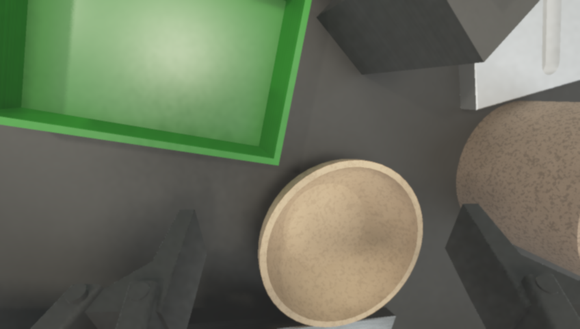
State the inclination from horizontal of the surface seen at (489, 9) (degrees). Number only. 0
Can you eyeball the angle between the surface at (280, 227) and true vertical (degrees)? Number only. 50
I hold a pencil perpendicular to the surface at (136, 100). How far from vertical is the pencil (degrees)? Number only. 0
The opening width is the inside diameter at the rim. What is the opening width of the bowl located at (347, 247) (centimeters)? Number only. 7.9
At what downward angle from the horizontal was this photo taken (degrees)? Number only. 69
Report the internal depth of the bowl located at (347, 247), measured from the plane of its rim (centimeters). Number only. 2.6
